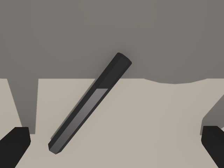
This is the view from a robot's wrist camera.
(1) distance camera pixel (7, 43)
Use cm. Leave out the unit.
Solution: 10.2
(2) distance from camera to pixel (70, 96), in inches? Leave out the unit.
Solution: 4.4
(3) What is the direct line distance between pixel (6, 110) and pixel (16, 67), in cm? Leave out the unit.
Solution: 3.0
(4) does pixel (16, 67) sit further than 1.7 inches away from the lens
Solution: yep
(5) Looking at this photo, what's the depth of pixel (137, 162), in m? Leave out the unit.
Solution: 0.126
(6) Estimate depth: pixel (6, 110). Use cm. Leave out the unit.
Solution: 11.5
